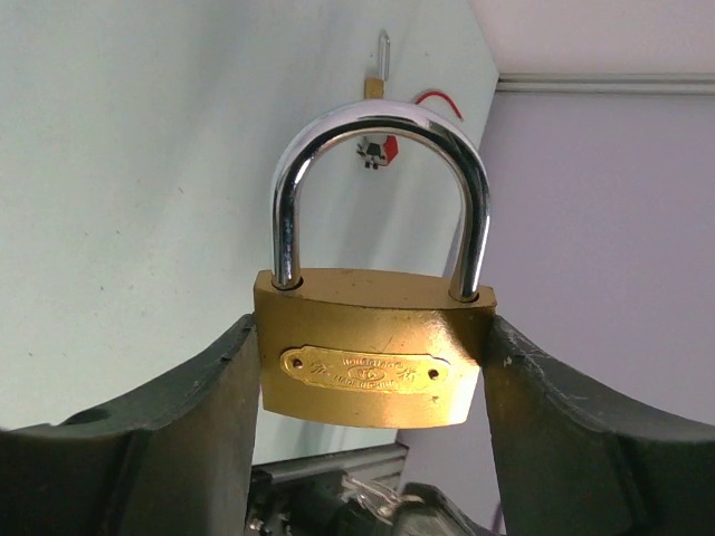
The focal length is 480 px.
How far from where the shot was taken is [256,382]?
117mm

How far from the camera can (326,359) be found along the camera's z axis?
135 millimetres

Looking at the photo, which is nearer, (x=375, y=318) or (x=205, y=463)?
(x=205, y=463)

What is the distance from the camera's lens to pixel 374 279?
0.454 ft

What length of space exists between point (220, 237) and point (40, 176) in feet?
0.487

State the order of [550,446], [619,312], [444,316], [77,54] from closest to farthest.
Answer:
[550,446] → [444,316] → [77,54] → [619,312]

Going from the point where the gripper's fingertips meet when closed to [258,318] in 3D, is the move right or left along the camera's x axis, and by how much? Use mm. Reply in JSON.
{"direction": "left", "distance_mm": 34}

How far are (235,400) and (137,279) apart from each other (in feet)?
1.004

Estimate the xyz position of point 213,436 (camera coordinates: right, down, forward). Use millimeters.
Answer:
(-26, 31, 90)

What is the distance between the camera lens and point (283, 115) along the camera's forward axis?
0.464 meters

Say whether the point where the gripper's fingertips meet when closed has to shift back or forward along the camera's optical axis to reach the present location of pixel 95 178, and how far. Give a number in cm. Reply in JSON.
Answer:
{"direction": "forward", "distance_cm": 18.5}

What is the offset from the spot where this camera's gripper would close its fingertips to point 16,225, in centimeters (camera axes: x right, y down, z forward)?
(-21.4, -4.5, 15.3)

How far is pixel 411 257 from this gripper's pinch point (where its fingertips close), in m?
0.601

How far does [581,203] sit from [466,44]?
33.3 cm

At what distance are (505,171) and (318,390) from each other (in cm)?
84.3

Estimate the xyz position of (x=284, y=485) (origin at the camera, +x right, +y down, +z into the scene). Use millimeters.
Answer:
(-86, 256, 569)

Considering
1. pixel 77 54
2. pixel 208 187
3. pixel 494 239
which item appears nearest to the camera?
pixel 77 54

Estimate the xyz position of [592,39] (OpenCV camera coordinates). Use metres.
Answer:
(0.378, -0.367, 0.746)

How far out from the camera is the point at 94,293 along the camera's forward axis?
35.1 centimetres

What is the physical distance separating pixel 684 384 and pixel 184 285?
0.700m

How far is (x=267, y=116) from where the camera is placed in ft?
1.467

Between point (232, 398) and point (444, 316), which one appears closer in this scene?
point (232, 398)

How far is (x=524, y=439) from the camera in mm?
98

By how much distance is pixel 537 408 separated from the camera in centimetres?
9.0

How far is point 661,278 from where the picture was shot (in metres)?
0.727

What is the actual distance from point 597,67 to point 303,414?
0.886m

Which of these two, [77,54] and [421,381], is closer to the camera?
[421,381]
